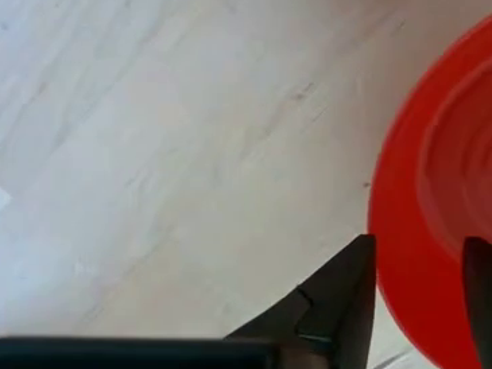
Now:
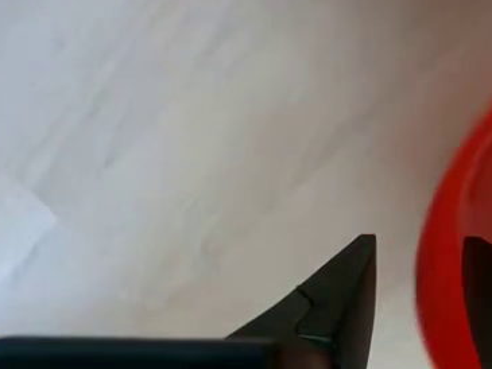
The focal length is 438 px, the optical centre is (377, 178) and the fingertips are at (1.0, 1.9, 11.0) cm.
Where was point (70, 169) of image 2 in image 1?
[21, 148]
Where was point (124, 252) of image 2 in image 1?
[79, 229]
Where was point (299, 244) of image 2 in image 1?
[251, 214]
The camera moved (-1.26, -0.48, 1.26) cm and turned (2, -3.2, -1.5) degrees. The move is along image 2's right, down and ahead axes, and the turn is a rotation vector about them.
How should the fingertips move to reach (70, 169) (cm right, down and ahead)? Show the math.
In image 1: (21, 148)
Lens distortion: small, but the shift is too small to rely on once the turn is undone
Estimated depth ~ 14.1 cm
Right of the camera = (x - centre x) * depth / focal length = (70 - 377) * 14.1 / 438 = -9.9 cm
Down from the camera = (y - centre y) * depth / focal length = (169 - 178) * 14.1 / 438 = -0.3 cm
Offset = (right, down, depth) - fingertips = (-9.9, -0.3, 14.1) - (1.0, 1.9, 11.0) = (-10.9, -2.2, 3.1) cm
Between the fingers? no
